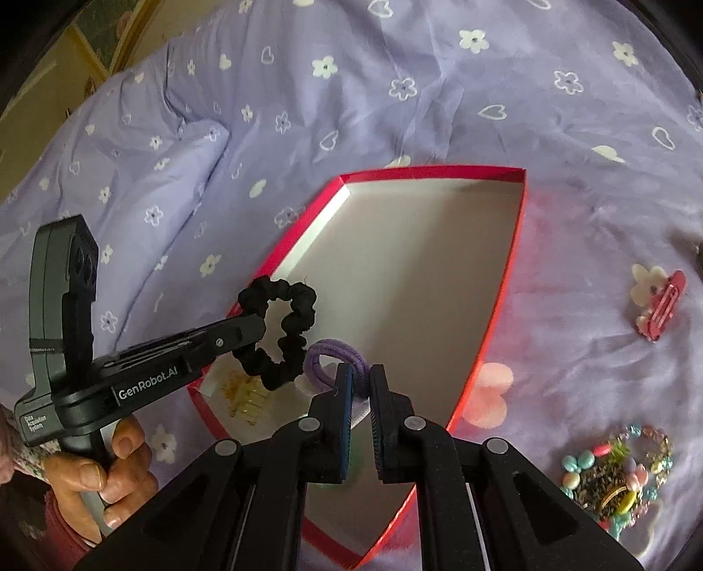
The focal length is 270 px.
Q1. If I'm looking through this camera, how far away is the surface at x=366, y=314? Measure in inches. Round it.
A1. around 8 in

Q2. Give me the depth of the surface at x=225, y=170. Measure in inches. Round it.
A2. around 20 in

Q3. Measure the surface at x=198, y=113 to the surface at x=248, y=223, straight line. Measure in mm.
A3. around 500 mm

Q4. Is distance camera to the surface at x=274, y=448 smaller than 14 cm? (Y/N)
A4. Y

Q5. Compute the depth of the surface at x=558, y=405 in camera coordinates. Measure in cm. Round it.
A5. around 10 cm

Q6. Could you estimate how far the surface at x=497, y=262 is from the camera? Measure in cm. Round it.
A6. around 17 cm

